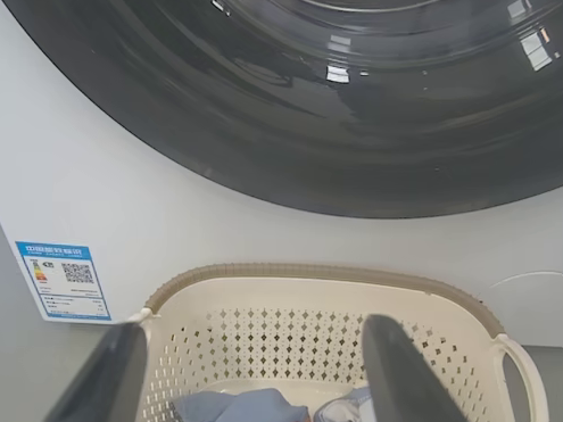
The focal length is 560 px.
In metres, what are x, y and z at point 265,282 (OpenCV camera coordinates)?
(-0.015, 0.063, 0.490)

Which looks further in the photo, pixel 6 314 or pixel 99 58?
pixel 6 314

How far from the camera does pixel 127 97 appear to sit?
34.4cm

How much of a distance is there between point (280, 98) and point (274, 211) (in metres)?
0.122

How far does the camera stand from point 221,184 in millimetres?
435

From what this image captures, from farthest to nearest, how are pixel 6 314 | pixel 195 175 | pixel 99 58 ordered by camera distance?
pixel 6 314
pixel 195 175
pixel 99 58

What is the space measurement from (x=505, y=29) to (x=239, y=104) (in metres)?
0.174

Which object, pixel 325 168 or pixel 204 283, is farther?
pixel 204 283

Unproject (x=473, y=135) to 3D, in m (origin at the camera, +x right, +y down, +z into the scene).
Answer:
(0.118, -0.046, 0.356)

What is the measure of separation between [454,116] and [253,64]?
12.8 centimetres

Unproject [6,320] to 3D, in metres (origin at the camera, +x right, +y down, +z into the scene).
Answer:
(-0.289, 0.115, 0.580)

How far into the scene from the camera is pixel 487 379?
0.431m

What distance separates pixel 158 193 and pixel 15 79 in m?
0.129

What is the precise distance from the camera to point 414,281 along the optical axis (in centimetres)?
47.9

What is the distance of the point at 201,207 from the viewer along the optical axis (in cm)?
45.2

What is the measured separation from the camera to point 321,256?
0.487 m

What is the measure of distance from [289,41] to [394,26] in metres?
0.071

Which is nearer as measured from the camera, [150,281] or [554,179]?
[554,179]

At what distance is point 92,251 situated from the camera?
493 mm

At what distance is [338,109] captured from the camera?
1.168 feet

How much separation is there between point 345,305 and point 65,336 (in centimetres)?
29.0

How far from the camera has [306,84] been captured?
35.3 cm

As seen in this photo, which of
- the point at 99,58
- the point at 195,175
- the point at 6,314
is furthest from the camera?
the point at 6,314
